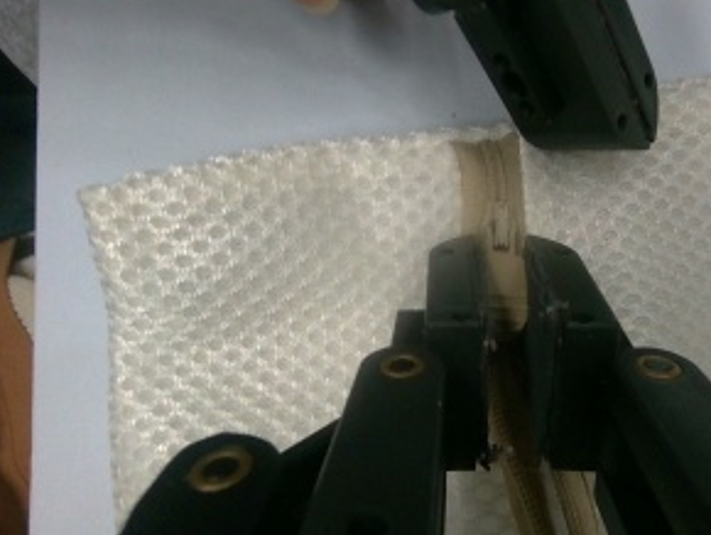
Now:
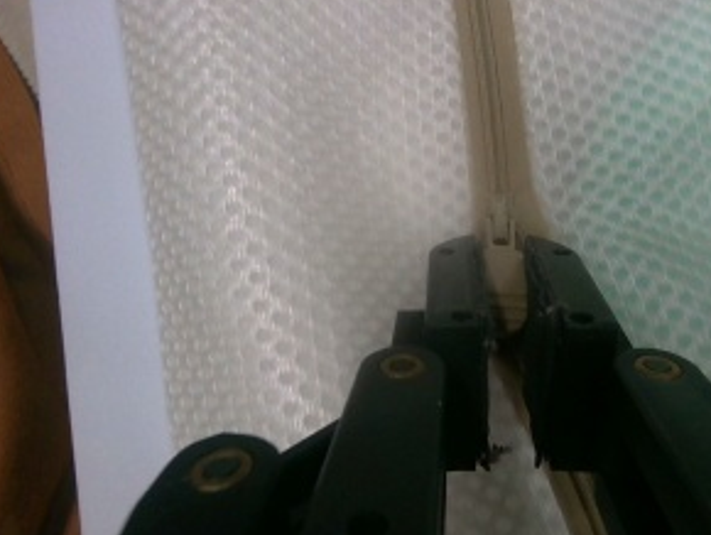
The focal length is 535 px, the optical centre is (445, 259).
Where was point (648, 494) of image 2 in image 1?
on the gripper
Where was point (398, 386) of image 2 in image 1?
on the gripper
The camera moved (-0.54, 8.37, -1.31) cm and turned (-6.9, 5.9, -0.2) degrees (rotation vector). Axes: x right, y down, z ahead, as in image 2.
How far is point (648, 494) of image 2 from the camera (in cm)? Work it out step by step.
In image 1: it moves with the camera, so can't triangulate
Depth ≈ 6.2 cm
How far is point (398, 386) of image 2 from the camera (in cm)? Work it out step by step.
In image 1: it moves with the camera, so can't triangulate
Depth ≈ 6.6 cm
